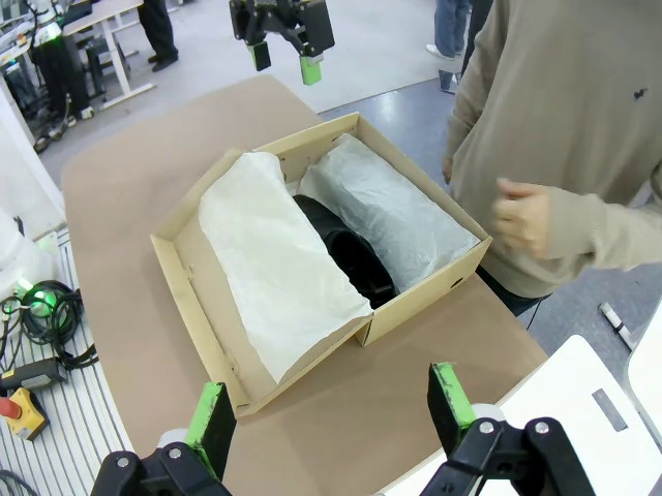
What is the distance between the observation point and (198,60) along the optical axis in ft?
7.73

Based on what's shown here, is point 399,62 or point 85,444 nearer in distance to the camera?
point 85,444

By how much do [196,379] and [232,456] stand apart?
0.12 meters

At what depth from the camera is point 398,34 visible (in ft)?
8.16

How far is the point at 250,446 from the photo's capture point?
1.480 feet

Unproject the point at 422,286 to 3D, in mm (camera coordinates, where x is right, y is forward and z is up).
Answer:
(118, 449, -33)

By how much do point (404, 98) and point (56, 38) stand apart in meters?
2.25

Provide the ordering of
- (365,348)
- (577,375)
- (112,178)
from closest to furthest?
(577,375) < (365,348) < (112,178)

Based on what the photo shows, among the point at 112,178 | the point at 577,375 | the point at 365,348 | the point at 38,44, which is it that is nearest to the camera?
the point at 577,375

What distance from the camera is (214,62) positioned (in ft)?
7.51

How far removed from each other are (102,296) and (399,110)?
1910mm

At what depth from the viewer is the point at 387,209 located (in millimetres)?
535

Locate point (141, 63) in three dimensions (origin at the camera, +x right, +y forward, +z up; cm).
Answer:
(-148.4, 250.1, 158.1)

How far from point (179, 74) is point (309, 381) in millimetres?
2491

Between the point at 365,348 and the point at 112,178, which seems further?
the point at 112,178

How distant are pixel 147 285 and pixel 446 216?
0.49 metres

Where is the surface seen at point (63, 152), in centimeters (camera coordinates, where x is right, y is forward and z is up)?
(-173.2, 200.4, 71.1)

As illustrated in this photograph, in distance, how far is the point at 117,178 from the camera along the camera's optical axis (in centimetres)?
76.7

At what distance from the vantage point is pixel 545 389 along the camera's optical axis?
34.5cm

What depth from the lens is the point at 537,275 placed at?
0.54 metres

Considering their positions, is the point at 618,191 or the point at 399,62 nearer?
the point at 618,191

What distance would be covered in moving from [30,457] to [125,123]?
2083mm

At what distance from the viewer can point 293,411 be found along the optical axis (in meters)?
0.47
